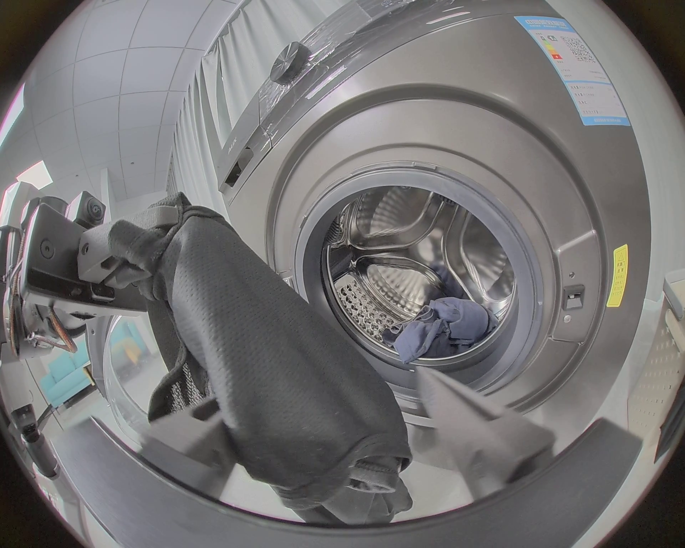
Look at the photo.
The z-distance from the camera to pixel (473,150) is 110 mm.
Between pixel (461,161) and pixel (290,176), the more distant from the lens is pixel (290,176).
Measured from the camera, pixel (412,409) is 267 mm away.
